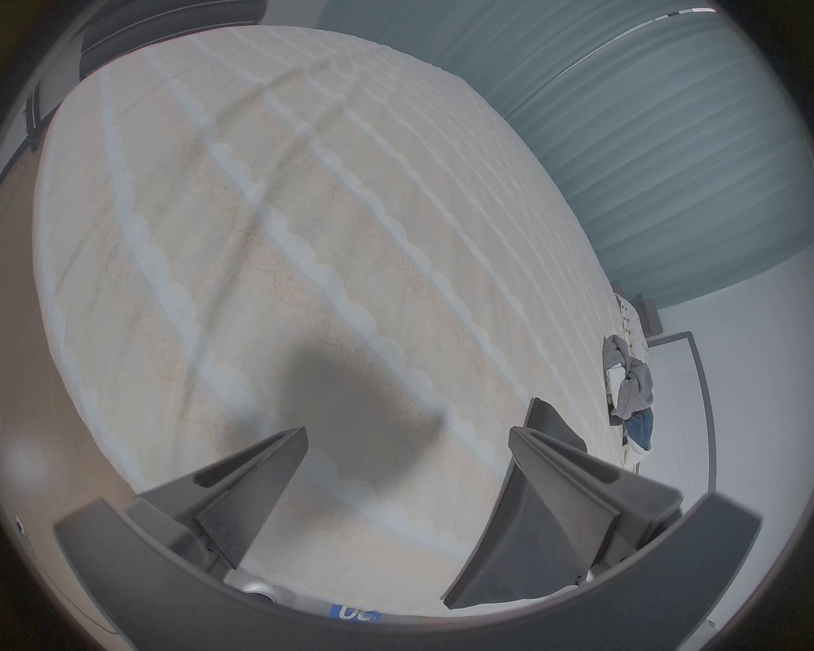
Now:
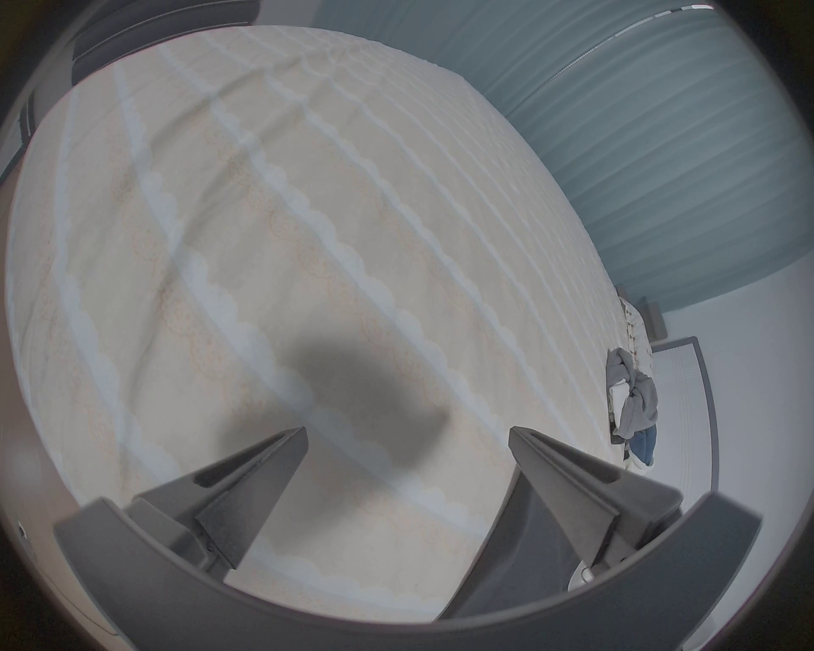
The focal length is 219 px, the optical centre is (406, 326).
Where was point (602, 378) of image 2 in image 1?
[599, 360]
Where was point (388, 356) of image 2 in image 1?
[429, 305]
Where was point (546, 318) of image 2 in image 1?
[546, 296]
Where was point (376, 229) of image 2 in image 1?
[412, 209]
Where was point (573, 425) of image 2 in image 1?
[574, 395]
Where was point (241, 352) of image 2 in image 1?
[318, 289]
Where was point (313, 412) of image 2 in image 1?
[375, 341]
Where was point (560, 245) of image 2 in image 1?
[557, 238]
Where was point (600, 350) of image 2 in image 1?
[597, 335]
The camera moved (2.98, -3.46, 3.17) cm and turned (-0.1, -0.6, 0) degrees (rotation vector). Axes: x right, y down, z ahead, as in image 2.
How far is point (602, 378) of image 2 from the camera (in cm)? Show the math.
Match in image 1: (599, 360)
Lens distortion: too large to triangulate
Estimated depth ≈ 37.9 cm
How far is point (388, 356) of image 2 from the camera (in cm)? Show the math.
Match in image 1: (429, 305)
Lens distortion: small
With the camera's turn undone = (429, 305) rotated by (0.1, 0.6, 0) degrees = (431, 305)
Disparity in y = 305 - 356 = -51 px
Pixels from centre = 305 - 326 = -21 px
Depth = (focal length × move down - pixels from centre × move ahead) / disparity = (219 × (-3.46) - (-21) × 3.17) / (-51) = (-757.74 - (-66.57)) / (-51) = -691.17 / (-51) = 13.6 cm
